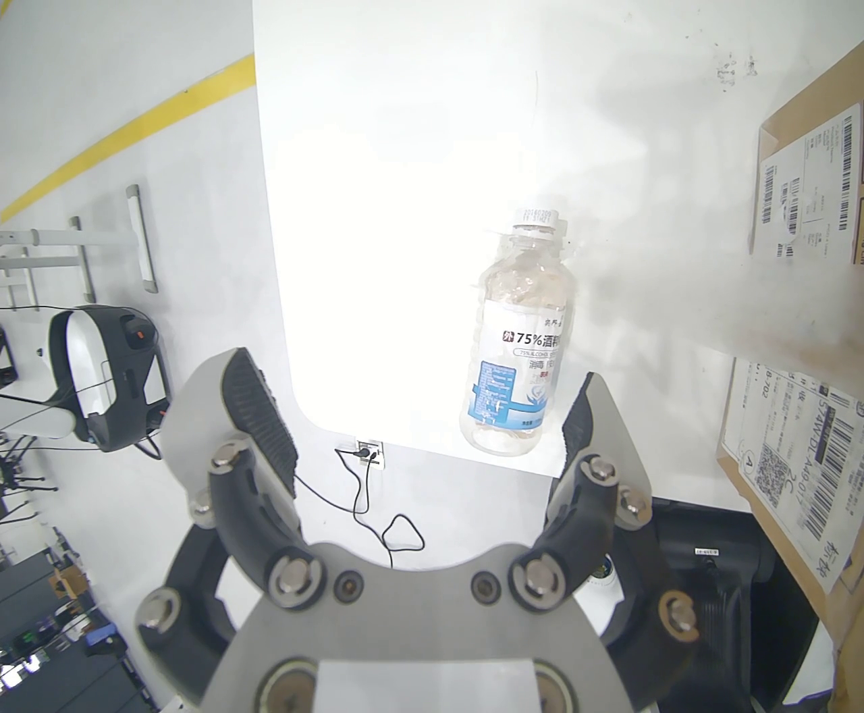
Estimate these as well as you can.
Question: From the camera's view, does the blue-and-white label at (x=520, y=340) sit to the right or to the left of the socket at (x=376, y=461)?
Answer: Right.

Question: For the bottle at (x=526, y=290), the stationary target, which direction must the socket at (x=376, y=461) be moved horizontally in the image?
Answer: Right.

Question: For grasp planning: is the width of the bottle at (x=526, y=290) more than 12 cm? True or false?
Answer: False.

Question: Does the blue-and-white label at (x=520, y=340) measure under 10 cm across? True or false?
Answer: True.

